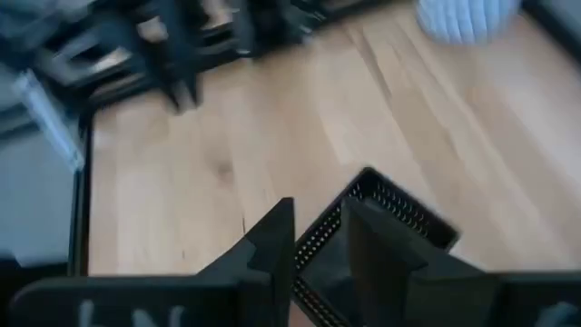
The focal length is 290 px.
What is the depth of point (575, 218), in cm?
31.3
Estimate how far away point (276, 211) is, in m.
0.09
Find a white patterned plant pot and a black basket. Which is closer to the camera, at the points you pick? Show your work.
White patterned plant pot: at (465, 22), depth ≈ 39.4 cm
Black basket: at (338, 313), depth ≈ 28.0 cm
Depths: 28.0 < 39.4
Closer: black basket
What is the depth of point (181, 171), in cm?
43.4
